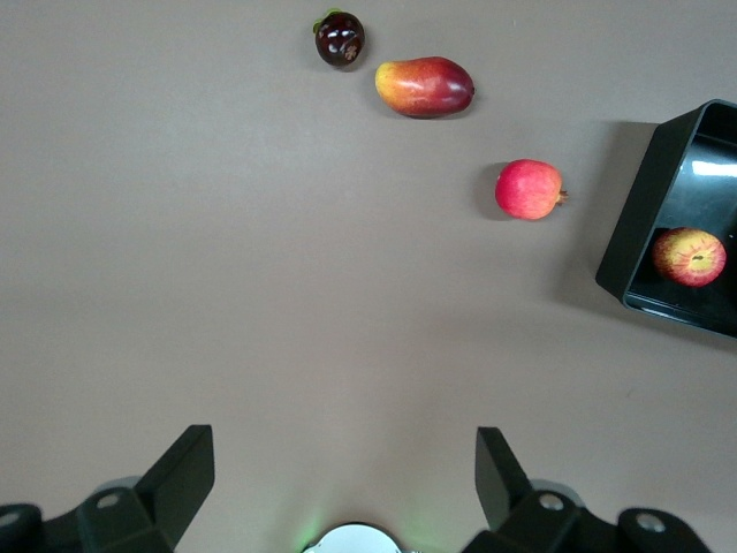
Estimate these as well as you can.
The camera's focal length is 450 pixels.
**Camera-to-pixel 359,152 range?**
About 60.0 centimetres

**Tell me the distance from the viewpoint to pixel 713,209.**
About 59.1 centimetres

**Tell me how far into the scene pixel 579,361 sits, measured from the camera.**
About 64.2 centimetres

**Estimate how far from the lens pixel 37,177 is.**
About 63.7 centimetres

**Depth reading at pixel 242,330?**
About 66.6 centimetres

**Q: distance between pixel 614,437 and pixel 67,402?**
About 85.5 centimetres

